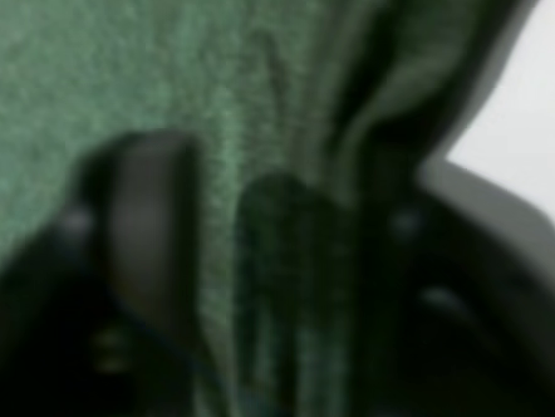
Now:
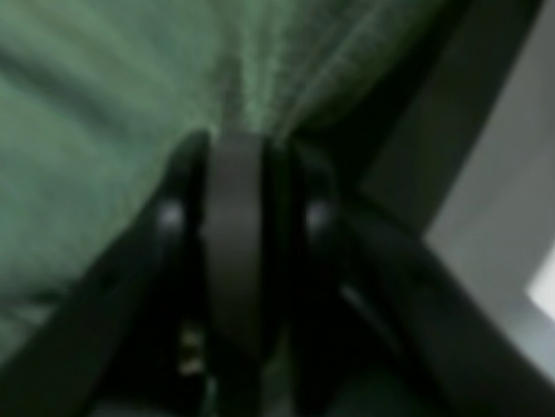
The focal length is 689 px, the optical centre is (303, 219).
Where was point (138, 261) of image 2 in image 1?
on the gripper
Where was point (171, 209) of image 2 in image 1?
on the gripper
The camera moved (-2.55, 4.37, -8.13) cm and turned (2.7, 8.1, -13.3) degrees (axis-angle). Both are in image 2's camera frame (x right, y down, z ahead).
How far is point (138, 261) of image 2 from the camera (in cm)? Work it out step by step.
In image 1: it moves with the camera, so can't triangulate
Estimated depth: about 8.8 cm
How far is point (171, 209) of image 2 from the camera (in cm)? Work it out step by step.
In image 1: it moves with the camera, so can't triangulate
Estimated depth: about 9.2 cm
